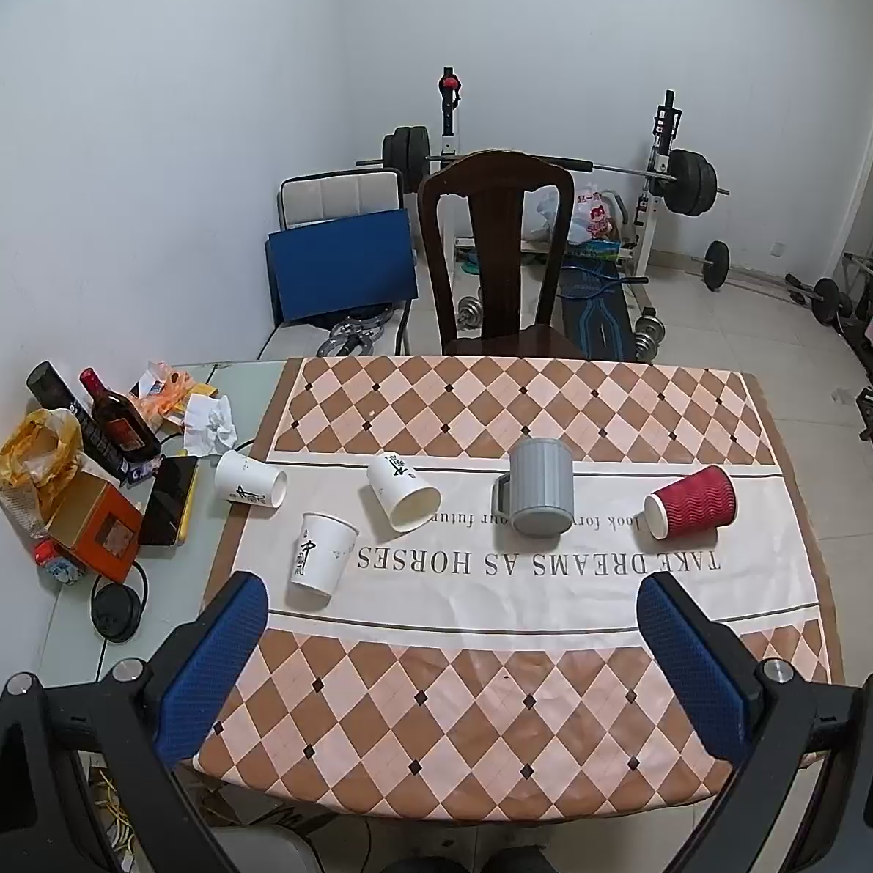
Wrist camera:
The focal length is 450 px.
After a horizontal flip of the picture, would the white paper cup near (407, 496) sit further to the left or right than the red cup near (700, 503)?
right
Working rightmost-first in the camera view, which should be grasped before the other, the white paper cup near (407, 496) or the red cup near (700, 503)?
the red cup
